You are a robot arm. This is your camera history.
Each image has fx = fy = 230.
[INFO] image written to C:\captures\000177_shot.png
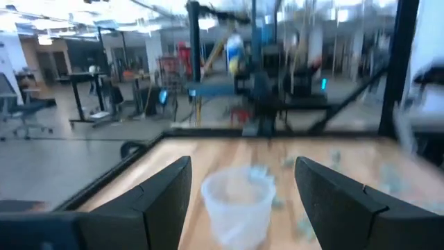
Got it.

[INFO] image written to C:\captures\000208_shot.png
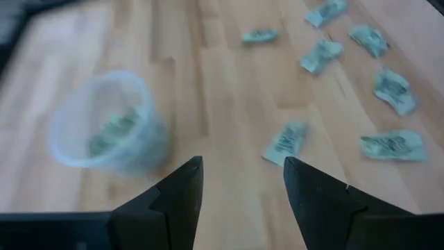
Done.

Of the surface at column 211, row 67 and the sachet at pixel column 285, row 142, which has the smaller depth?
the sachet at pixel column 285, row 142
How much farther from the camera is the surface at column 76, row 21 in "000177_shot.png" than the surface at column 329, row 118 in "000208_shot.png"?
10.4 ft
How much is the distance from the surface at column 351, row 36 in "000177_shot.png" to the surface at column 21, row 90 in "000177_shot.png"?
15.5 ft
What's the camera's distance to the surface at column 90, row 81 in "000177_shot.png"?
11.4 ft
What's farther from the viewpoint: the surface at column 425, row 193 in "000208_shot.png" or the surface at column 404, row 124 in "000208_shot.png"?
the surface at column 404, row 124 in "000208_shot.png"
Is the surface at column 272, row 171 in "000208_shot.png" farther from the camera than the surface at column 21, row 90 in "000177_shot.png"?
no
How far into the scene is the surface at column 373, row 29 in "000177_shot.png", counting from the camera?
8.9 ft
